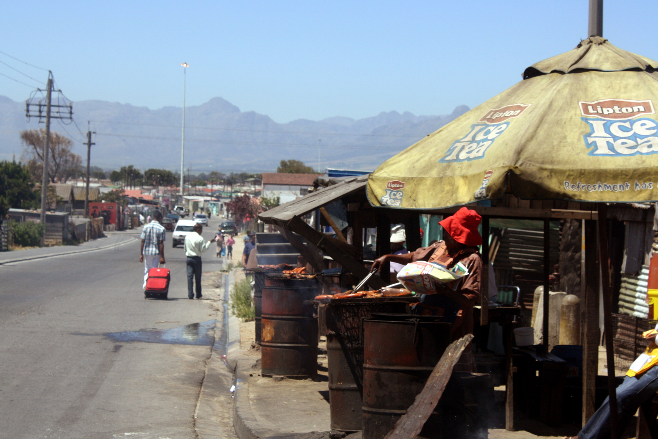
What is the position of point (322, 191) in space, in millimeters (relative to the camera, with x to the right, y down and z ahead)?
(-93, -392, 8274)

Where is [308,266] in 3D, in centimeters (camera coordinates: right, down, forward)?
(-40, 92, 1179)

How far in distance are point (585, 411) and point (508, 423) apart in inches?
29.1

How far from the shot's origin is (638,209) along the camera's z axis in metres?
8.66

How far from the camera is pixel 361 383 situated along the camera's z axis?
16.8 ft

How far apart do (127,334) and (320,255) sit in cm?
386

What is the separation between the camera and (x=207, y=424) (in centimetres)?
606

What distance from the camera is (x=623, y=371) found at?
25.7ft

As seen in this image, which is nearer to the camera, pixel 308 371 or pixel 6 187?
pixel 308 371

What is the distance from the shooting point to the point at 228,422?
627 cm

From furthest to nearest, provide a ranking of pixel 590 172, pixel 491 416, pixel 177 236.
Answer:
pixel 177 236
pixel 491 416
pixel 590 172

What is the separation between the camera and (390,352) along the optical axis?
4265mm

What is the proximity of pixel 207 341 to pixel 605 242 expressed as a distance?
766 cm

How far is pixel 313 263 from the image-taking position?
891 cm

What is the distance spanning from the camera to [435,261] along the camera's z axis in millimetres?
4685

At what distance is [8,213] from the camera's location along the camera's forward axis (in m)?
42.0

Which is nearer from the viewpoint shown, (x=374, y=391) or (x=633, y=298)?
(x=374, y=391)

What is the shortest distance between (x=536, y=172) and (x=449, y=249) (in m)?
1.17

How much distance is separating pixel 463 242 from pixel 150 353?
5.96 m

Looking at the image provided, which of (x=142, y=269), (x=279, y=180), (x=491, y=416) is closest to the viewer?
(x=491, y=416)

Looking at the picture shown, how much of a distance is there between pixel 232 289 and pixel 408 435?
14647mm

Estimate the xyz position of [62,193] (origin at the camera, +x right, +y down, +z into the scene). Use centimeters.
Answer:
(-3072, -296, 6855)

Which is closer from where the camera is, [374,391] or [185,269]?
[374,391]
